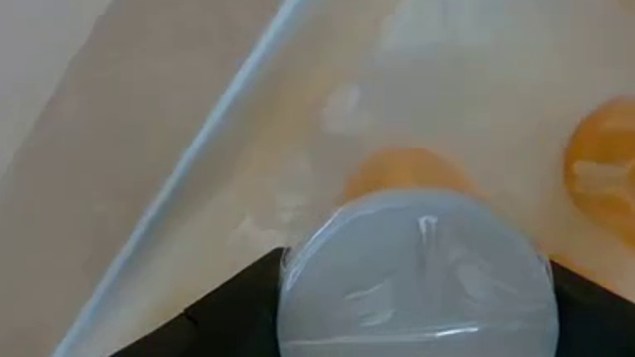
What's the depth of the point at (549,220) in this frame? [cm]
roughly 16.0 centimetres
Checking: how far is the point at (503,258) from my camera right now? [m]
roughly 0.083 metres
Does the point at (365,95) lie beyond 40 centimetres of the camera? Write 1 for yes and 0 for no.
0
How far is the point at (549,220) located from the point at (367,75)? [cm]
roughly 7.1 centimetres
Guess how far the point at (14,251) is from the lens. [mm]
roughly 189 millimetres
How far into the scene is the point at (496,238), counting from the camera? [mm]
roughly 83 millimetres
